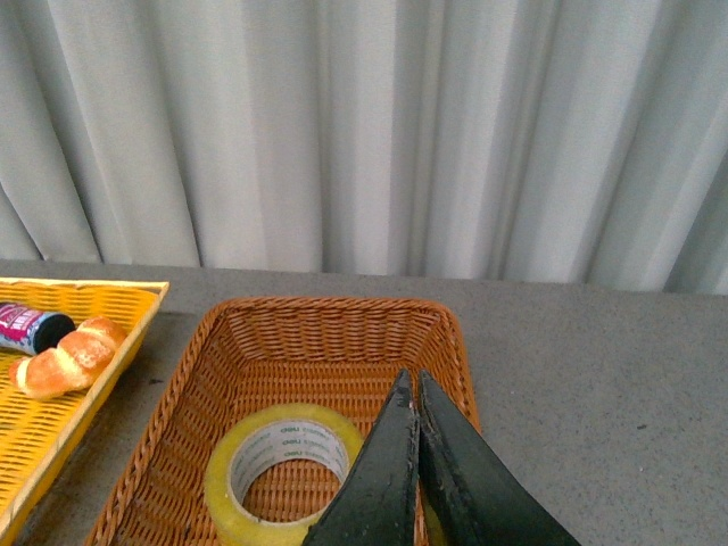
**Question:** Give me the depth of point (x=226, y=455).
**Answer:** About 30.6 cm

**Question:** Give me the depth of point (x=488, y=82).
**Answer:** About 50.0 cm

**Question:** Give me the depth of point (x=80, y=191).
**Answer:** About 59.8 cm

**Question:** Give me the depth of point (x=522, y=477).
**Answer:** About 36.8 cm

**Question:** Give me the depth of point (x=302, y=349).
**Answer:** About 46.1 cm

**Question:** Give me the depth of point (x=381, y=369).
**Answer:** About 45.2 cm

